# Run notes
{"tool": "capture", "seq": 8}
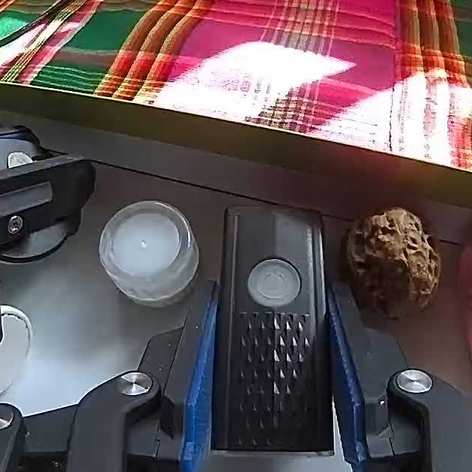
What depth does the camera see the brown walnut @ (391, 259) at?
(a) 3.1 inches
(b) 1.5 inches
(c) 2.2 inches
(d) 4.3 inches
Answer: (d)
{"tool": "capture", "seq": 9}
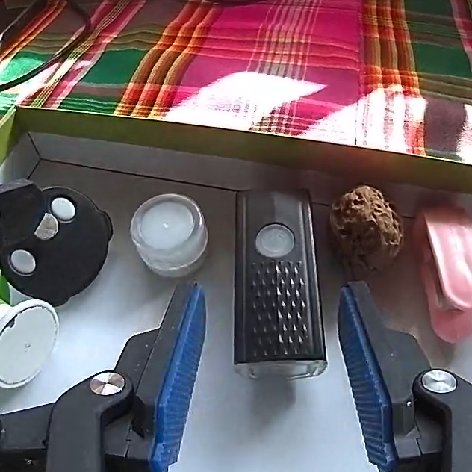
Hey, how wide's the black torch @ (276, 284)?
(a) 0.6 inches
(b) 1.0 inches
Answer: (b)
